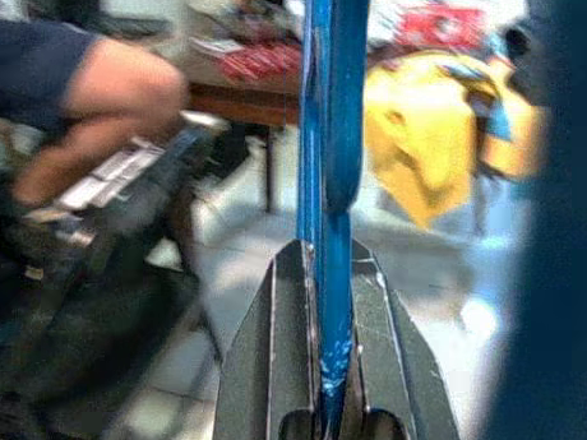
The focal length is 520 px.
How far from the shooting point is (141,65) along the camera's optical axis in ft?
2.823

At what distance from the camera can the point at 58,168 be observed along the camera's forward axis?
89.1cm

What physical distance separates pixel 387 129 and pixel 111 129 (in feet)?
1.522

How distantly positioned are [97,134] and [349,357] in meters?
0.883

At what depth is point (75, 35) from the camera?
0.854 meters

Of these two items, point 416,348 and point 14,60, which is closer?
point 416,348

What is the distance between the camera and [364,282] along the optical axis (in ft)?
0.281

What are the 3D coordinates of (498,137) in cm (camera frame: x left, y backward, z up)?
(-32.7, -82.2, 13.3)

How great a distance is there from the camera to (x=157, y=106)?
869mm

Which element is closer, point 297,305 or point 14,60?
point 297,305

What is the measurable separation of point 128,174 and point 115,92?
17.8cm

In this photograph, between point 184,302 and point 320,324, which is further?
point 184,302

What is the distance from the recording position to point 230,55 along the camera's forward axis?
1.049 metres

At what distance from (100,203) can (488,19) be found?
0.873 metres

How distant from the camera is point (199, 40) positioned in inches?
45.10

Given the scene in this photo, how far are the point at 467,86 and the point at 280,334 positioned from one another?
2.973 feet

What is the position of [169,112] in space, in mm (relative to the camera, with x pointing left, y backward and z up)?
(213, -879, 184)

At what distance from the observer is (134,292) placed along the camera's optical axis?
0.931 meters

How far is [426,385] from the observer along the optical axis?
73 millimetres

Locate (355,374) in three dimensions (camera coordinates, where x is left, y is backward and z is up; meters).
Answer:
(-0.009, -0.073, -0.021)

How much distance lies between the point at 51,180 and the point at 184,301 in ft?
1.032
